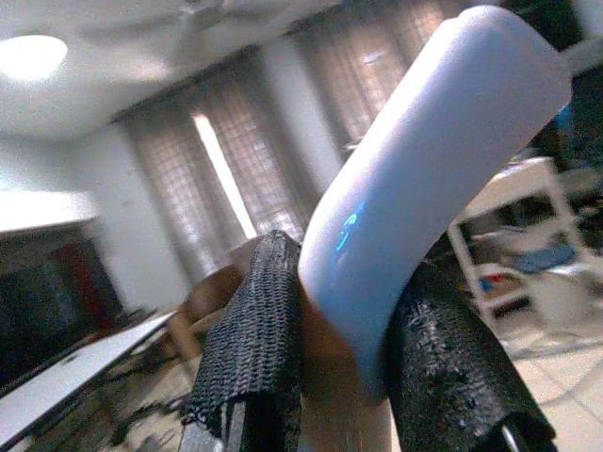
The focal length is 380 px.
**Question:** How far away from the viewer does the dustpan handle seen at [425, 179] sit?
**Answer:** Approximately 6.7 cm

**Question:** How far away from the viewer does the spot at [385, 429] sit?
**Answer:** Approximately 7.9 cm

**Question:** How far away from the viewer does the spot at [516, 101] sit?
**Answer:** Approximately 6.6 cm

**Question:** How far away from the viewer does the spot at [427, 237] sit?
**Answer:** Approximately 6.9 cm

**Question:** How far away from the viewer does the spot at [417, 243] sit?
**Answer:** Approximately 6.8 cm

